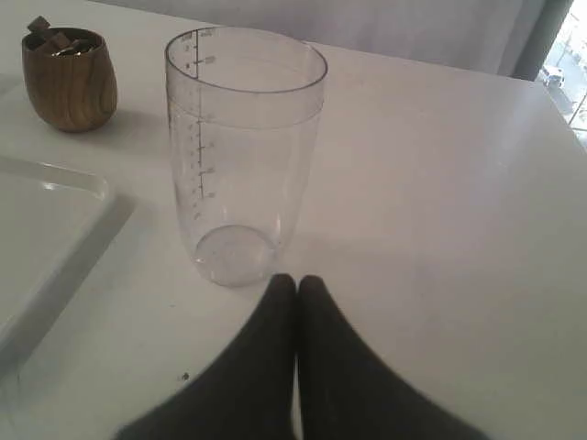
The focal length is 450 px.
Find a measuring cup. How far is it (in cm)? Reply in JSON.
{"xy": [241, 151], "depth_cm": 23.2}
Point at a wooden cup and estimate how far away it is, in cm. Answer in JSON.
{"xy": [69, 79], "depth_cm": 38.7}
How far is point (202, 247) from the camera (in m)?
0.291
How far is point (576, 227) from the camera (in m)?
0.421
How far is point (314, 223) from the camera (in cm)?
38.2
